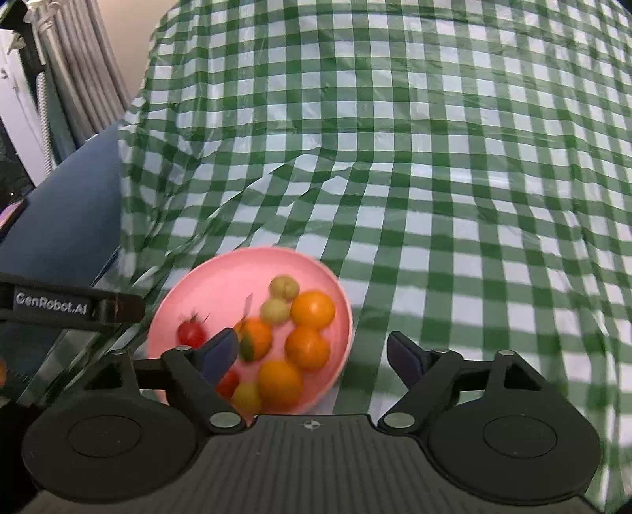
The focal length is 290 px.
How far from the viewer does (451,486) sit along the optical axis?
35mm

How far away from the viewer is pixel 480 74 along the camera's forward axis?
362 millimetres

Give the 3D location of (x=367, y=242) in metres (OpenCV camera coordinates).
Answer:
(0.062, -0.026, 0.339)

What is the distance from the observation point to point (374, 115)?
0.434 meters

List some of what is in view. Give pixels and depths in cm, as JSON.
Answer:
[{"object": "pink plate", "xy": [221, 277], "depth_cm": 31.6}]

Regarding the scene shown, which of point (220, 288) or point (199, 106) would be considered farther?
point (199, 106)

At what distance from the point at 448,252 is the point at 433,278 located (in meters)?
0.043

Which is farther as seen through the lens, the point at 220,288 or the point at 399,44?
the point at 399,44

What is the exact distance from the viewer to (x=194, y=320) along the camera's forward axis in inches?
10.38

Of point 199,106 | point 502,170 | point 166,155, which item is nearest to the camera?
point 502,170

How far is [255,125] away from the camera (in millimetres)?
476

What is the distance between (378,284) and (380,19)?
45.2 centimetres

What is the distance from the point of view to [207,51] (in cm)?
43.3

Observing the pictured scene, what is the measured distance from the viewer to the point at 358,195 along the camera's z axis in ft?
1.287

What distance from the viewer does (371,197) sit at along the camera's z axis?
385 millimetres

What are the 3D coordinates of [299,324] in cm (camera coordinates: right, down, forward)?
(-1.2, 5.2, 25.2)

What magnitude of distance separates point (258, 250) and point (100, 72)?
0.910 meters

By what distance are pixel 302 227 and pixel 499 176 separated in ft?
0.995
